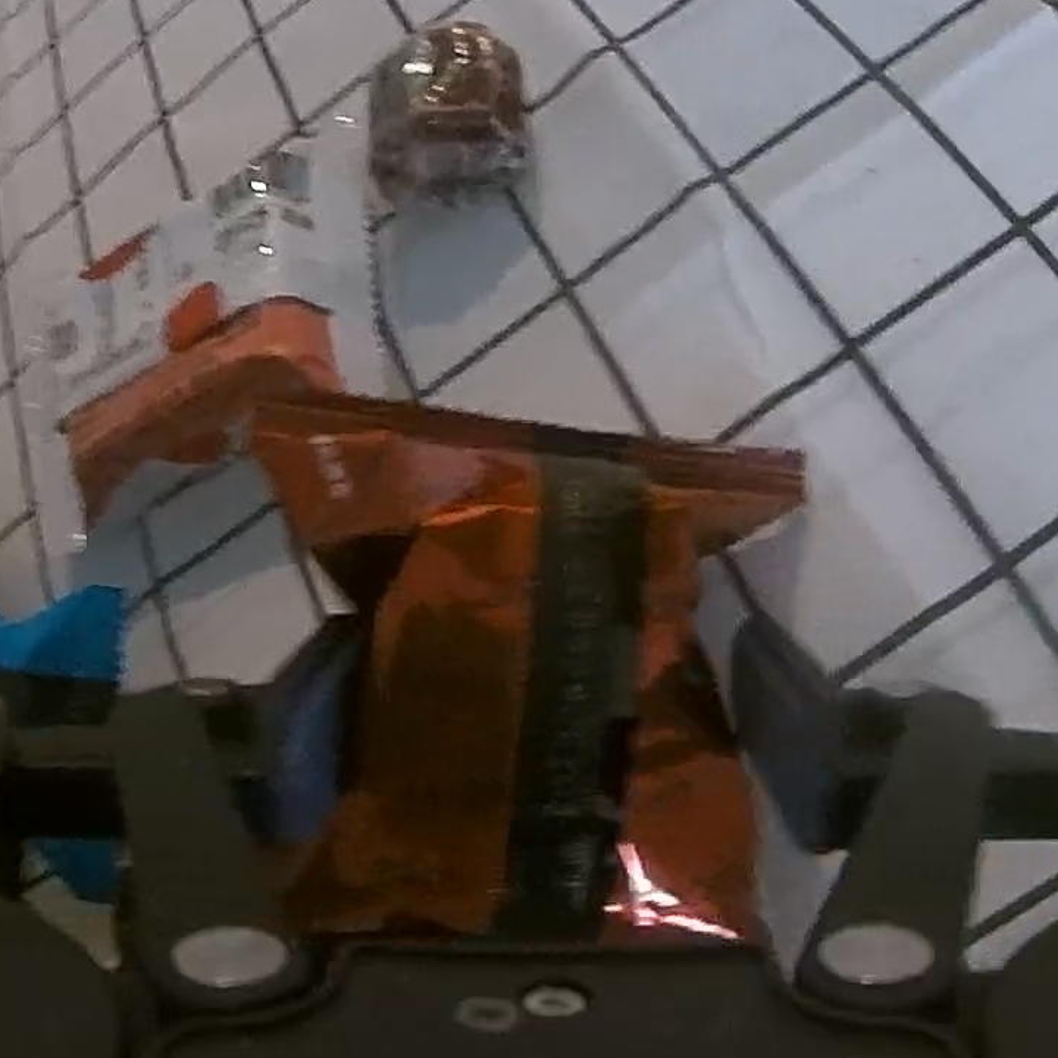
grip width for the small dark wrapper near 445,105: 3.2cm
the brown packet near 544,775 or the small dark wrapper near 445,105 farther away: The small dark wrapper
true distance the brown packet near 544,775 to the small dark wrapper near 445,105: 14.2cm
